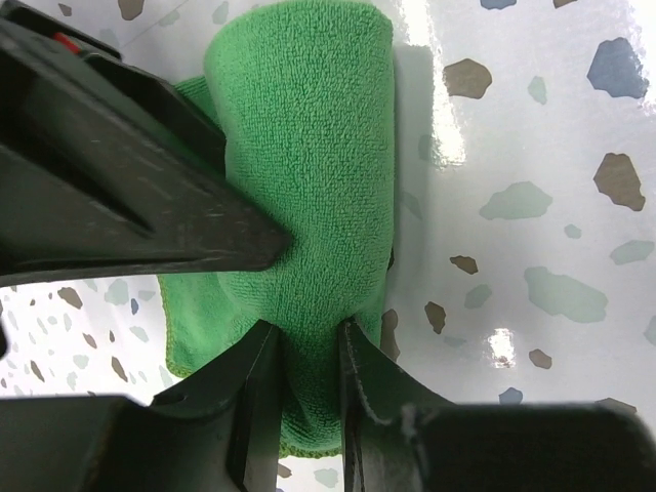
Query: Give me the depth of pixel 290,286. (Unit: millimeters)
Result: 122 mm
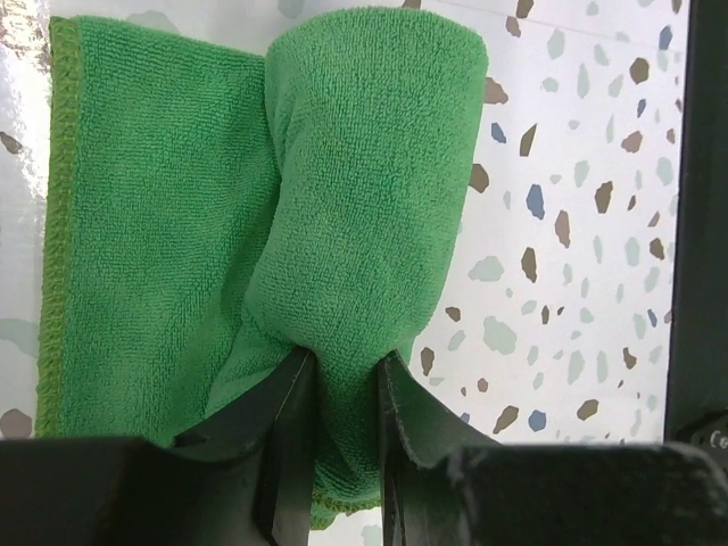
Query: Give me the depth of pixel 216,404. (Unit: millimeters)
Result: 143 mm
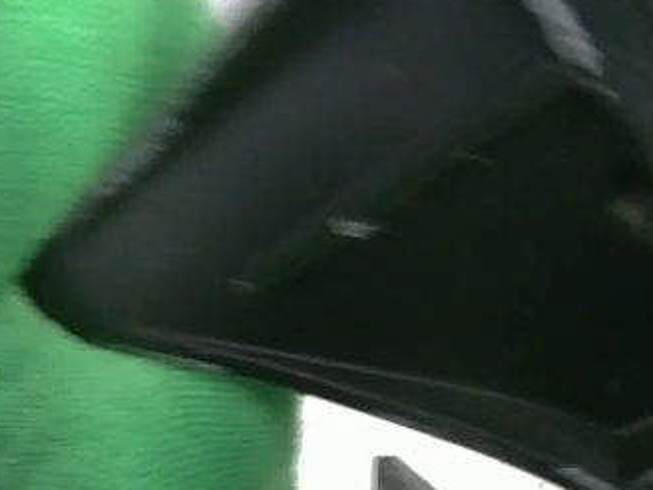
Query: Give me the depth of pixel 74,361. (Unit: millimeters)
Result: 98 mm
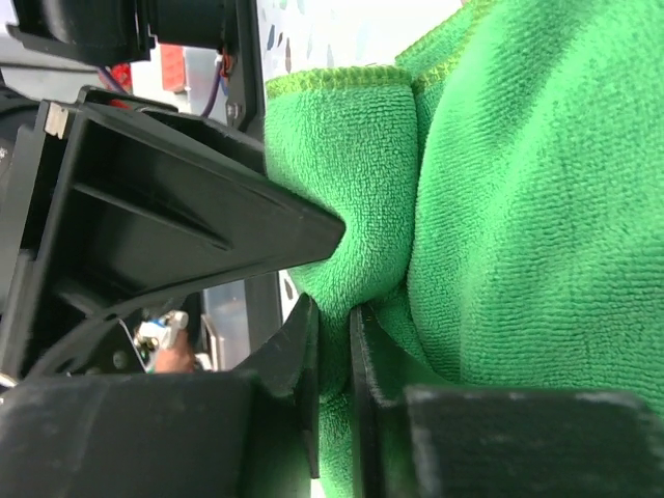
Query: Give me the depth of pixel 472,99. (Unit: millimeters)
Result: 90 mm
